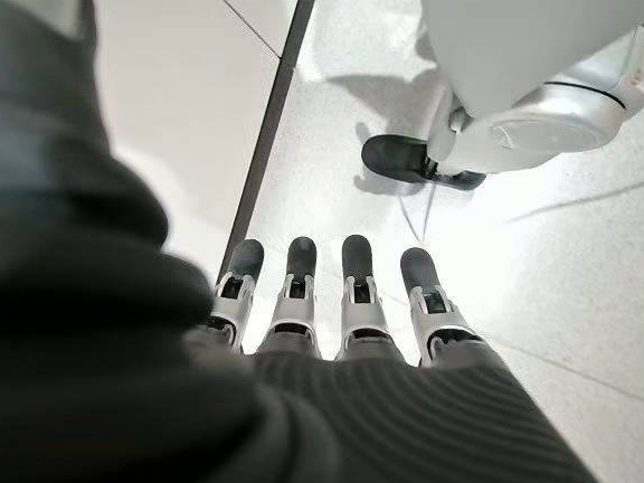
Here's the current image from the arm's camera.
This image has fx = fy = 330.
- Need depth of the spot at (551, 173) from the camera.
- 0.450 m
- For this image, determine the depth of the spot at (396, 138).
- 0.492 m
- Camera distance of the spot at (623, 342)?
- 0.436 m
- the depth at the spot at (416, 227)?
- 0.501 m
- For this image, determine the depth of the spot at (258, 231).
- 0.561 m
